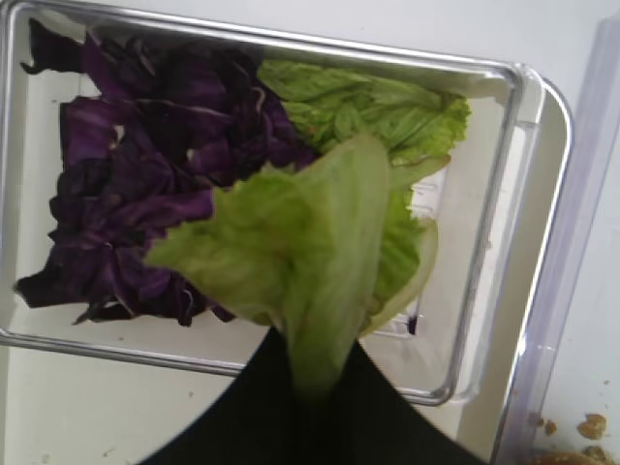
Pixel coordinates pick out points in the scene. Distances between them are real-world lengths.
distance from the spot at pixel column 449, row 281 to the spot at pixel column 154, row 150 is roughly 15 cm
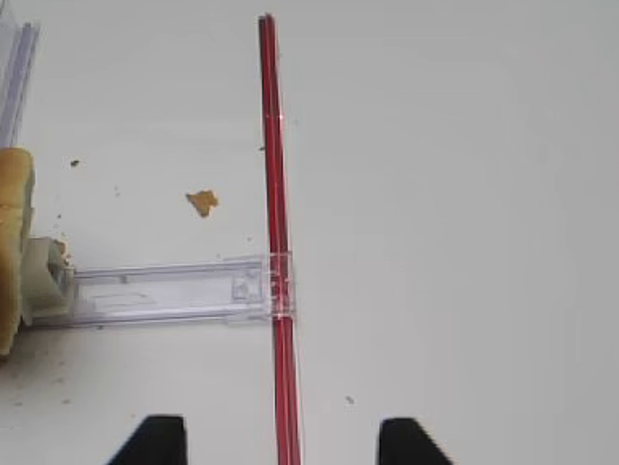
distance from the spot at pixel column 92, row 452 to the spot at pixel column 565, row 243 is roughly 26 cm
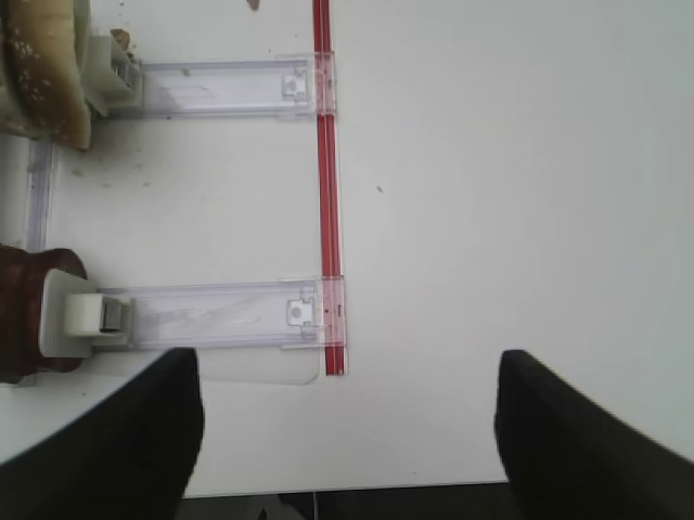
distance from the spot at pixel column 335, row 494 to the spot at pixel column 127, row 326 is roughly 14 cm
